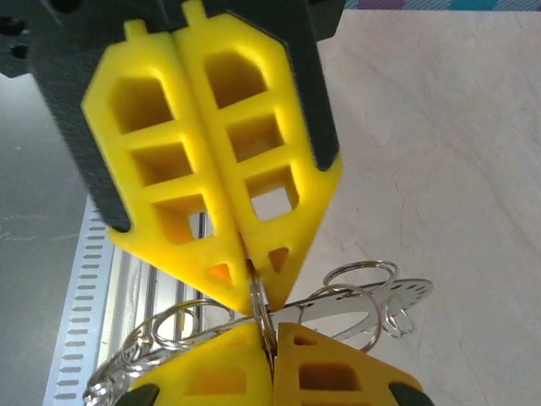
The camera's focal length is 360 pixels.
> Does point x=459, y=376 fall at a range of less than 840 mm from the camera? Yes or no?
Yes.
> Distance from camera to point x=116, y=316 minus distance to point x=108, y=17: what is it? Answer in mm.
~286 mm.
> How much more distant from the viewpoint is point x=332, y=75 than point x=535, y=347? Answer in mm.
~169 mm.
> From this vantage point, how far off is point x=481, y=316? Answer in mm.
~370 mm.
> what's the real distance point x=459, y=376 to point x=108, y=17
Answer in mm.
~400 mm.
